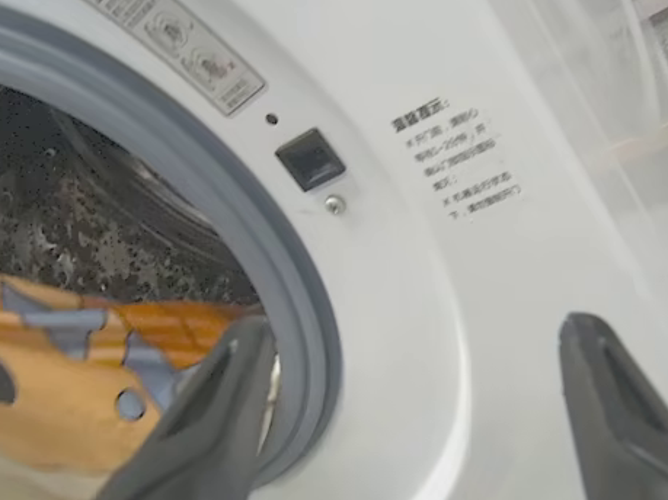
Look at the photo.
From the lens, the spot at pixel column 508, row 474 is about 35 cm away.
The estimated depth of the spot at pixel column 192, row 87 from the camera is 29 cm.
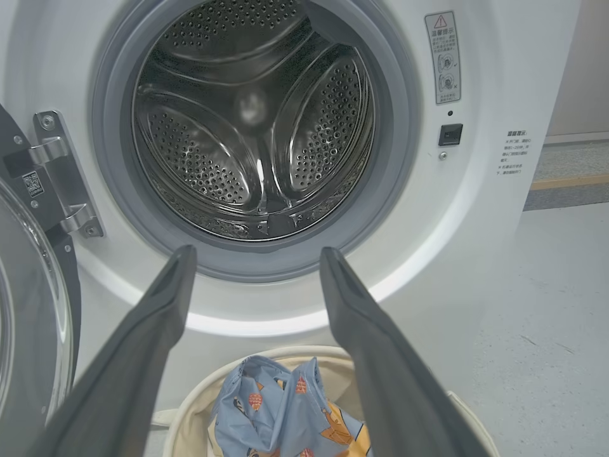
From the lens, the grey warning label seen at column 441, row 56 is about 30 cm away.
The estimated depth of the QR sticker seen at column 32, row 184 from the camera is 25 cm.
